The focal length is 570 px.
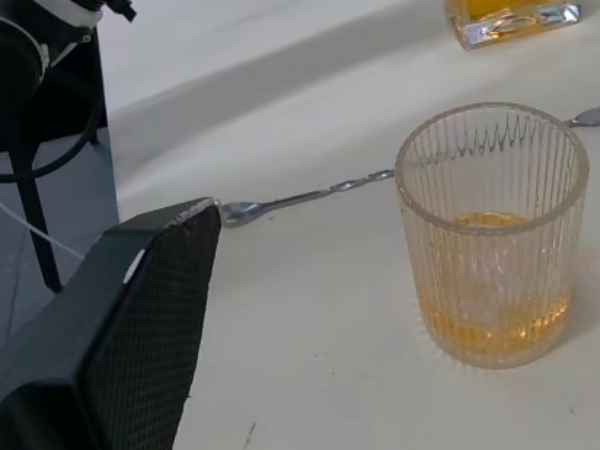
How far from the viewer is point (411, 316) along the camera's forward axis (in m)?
0.27

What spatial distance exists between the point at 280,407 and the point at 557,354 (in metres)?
0.12

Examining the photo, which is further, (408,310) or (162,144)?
(162,144)

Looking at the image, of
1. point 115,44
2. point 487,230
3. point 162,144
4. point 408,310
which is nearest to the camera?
point 487,230

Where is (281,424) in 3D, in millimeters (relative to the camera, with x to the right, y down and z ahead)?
(-7, 84, 251)

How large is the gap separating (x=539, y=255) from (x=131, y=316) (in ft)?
0.51

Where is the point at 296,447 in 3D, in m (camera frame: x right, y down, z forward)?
(-0.001, 0.091, 0.243)

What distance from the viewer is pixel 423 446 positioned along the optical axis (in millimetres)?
232

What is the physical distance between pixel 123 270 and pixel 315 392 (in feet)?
0.66

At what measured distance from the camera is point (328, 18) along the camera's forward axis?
46.4cm

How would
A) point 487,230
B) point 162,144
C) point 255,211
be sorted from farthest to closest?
1. point 162,144
2. point 255,211
3. point 487,230

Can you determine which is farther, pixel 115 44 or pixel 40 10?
pixel 115 44

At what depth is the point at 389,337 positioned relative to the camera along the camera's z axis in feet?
0.87

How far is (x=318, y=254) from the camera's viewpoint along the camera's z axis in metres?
0.31

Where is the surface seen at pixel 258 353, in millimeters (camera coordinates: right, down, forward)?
(-19, 59, 276)

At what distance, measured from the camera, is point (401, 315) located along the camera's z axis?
0.27 metres

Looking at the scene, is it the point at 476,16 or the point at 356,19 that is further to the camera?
the point at 356,19

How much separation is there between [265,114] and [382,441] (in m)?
0.24

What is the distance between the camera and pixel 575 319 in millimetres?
249

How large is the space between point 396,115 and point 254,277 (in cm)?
14.4

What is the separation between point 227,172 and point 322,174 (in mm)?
62

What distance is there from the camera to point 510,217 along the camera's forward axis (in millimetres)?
241

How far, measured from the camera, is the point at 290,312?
0.940 ft
